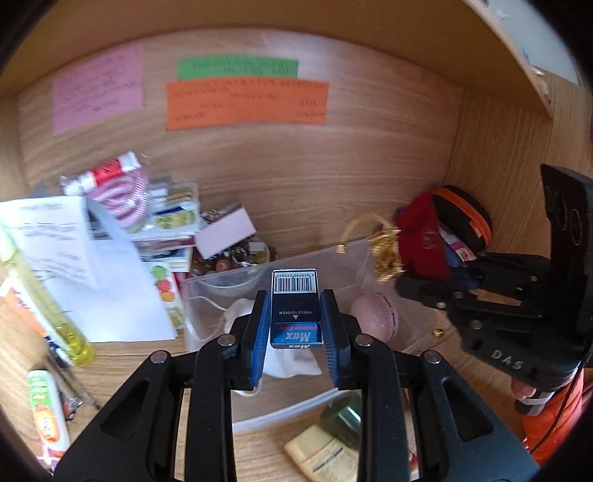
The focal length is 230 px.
| distance from camera to the small blue Max staple box (cm) | 11.4 |
| pixel [447, 238] camera depth (cm) | 34.5 |
| pixel [171, 223] distance to camera (cm) | 20.0 |
